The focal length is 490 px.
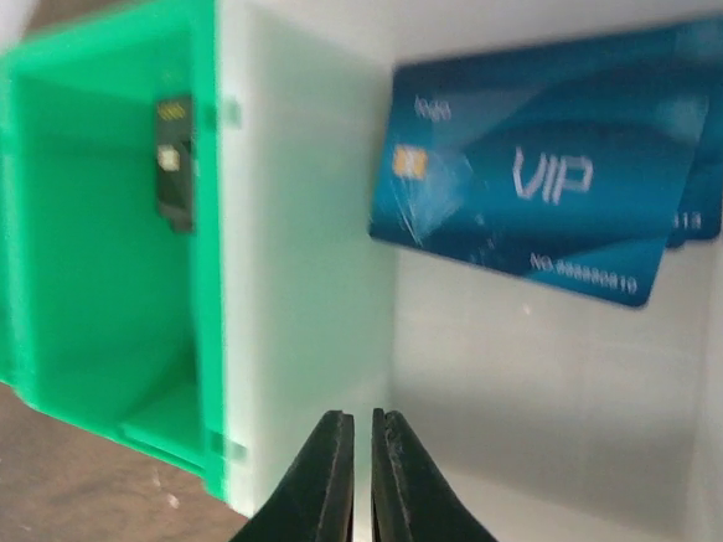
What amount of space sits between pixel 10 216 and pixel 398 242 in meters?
0.151

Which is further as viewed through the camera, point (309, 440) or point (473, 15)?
point (473, 15)

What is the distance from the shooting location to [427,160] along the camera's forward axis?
5.94 inches

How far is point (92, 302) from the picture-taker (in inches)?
8.13

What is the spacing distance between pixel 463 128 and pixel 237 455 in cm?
11.3

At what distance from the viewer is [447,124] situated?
0.482ft

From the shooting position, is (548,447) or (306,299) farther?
(548,447)

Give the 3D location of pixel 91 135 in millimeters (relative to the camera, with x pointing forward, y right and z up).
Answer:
(196, -112, 56)

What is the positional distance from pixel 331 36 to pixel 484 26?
0.044 m

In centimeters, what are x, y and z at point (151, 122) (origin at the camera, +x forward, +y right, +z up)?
(21.8, -9.6, 6.8)

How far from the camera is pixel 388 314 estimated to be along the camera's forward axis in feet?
0.604

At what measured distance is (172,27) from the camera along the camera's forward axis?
0.129 meters

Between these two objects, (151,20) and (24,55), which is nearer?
(151,20)

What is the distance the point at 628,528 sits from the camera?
153 millimetres

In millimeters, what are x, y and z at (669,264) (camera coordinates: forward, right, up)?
(137, 87, 2)

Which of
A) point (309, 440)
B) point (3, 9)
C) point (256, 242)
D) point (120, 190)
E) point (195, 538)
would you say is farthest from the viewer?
point (3, 9)

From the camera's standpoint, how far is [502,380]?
0.168 m

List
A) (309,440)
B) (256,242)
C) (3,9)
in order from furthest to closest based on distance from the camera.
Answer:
(3,9), (256,242), (309,440)

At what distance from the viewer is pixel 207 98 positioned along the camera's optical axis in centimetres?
12.2

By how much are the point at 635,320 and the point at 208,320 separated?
0.123 meters

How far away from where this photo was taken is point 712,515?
0.460ft

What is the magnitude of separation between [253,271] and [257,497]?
6.2 centimetres

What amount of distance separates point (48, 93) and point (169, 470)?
214 millimetres
